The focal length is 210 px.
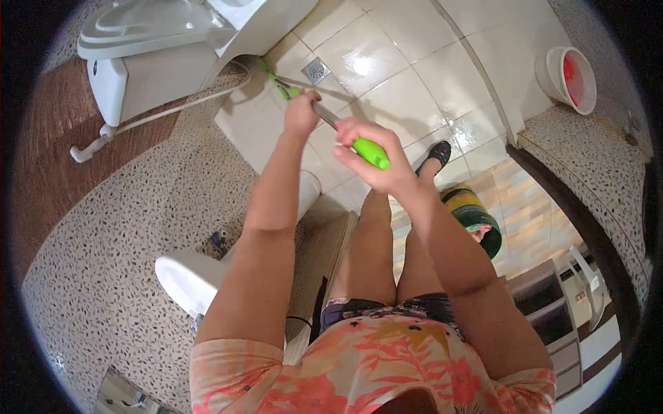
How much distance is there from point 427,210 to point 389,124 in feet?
2.339

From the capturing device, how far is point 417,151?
33.95 inches

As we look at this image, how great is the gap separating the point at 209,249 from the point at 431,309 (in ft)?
2.917

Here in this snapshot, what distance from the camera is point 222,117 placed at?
102.0 cm

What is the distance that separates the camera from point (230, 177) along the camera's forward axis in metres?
1.020

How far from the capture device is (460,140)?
2.622ft

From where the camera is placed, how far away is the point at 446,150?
834 millimetres

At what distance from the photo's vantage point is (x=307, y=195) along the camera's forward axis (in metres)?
1.043

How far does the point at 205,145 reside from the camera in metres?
0.942

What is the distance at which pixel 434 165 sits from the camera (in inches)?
33.72

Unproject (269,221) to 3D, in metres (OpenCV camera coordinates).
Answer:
(-0.097, 0.017, 0.298)

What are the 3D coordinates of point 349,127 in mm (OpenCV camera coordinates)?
(19, -110, 268)

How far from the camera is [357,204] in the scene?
1.142 meters

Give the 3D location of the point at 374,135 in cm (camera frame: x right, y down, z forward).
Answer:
(4.7, -9.0, 24.5)
